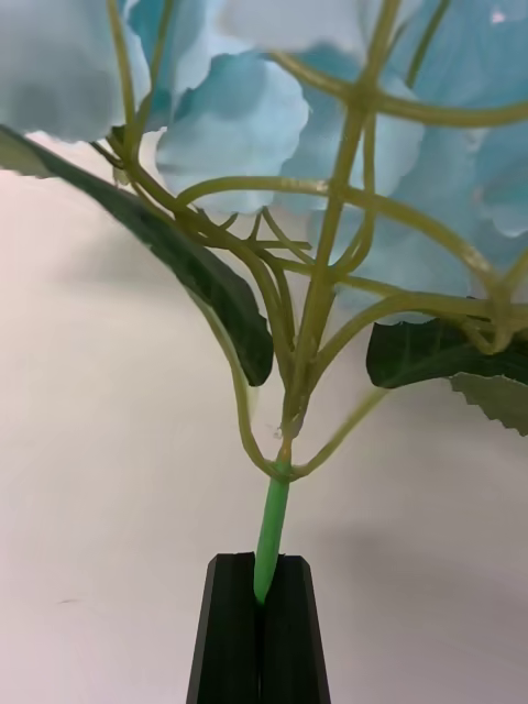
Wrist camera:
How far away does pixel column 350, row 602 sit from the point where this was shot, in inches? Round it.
6 in
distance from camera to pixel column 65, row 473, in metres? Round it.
0.17 m
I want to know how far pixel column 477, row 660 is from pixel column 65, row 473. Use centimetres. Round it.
17 cm
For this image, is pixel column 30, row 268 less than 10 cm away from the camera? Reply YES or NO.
NO
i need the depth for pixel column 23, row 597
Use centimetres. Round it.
18 cm
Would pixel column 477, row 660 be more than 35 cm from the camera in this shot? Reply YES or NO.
NO
